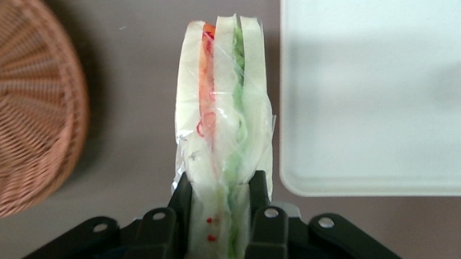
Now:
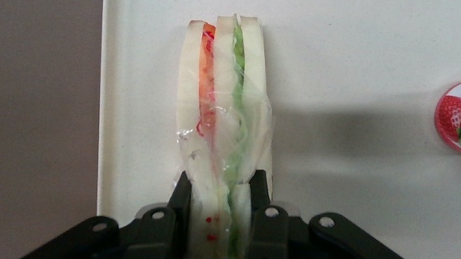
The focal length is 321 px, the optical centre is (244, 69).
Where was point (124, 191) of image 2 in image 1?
[291, 134]
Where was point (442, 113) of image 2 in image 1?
out of view
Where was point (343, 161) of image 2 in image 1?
[433, 103]
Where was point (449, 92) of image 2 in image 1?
out of view
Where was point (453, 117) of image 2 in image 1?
out of view
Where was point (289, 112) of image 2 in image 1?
[400, 76]
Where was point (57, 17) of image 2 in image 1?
hidden
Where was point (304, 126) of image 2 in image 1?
[409, 84]
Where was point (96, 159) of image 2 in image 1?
hidden
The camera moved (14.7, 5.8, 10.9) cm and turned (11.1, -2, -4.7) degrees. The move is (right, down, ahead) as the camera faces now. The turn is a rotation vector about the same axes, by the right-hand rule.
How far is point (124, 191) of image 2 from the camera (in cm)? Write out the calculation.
Match in image 1: (291, 134)
Lens distortion: small
Corrected for the turn = (291, 134) rotated by (-11.1, 2, 4.7) degrees = (297, 207)
Parallax in x = 297 − 124 = 173 px
Pixels from centre = 297 − 244 = 53 px
Depth = (focal length × move right − pixels from centre × move ahead) / parallax = (321 × 14.7 − 53 × 10.9) / 173 = (4718.7 − 577.7) / 173 = 4141 / 173 = 23.9 cm
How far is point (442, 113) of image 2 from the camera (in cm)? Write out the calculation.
Match in image 1: out of view, so can't triangulate
Depth by eye ≈ 20.6 cm
